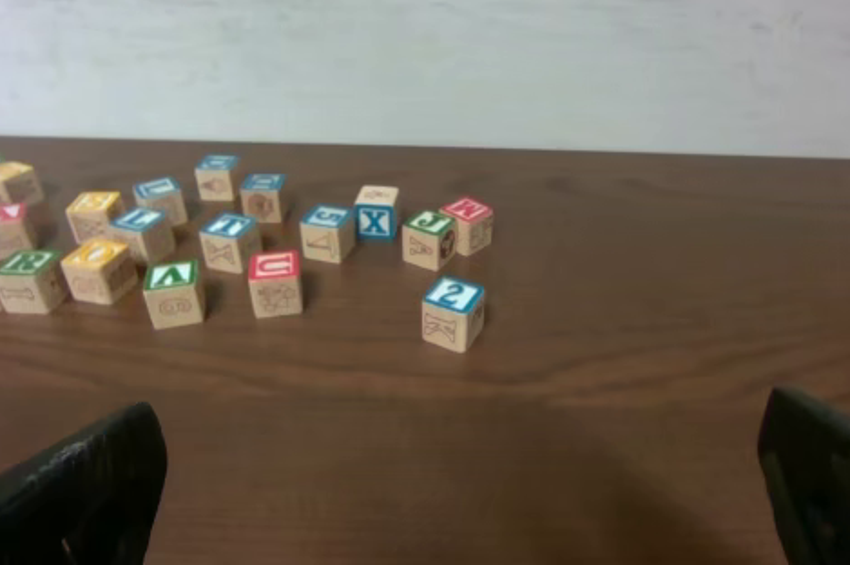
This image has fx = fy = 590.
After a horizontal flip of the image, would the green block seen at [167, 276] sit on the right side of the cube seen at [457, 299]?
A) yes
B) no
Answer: A
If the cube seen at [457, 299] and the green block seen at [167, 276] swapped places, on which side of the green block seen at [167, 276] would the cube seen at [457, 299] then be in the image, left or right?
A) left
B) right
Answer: A
